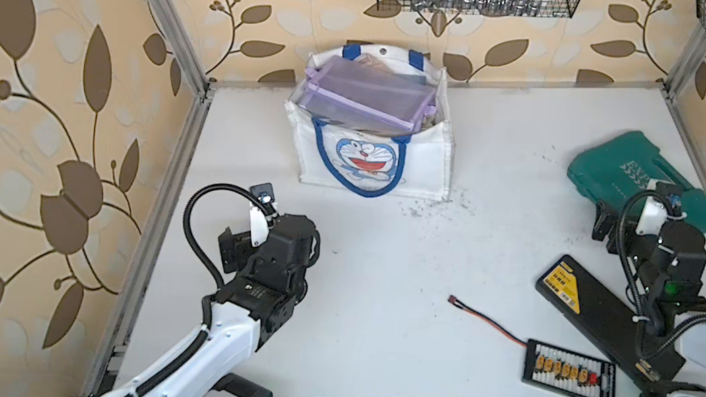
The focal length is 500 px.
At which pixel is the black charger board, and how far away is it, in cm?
(559, 371), 79.8 cm
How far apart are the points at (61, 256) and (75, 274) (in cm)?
5.1
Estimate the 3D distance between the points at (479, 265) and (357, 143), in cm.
32.6
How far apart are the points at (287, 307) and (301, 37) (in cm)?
68.8
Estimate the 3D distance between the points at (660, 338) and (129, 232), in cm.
96.4
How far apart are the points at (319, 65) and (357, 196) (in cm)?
26.8
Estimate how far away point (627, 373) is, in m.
0.80
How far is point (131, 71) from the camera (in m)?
1.01
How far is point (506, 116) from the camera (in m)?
1.21
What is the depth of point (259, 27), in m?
1.14
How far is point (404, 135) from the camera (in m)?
0.85
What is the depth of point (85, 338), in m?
0.85
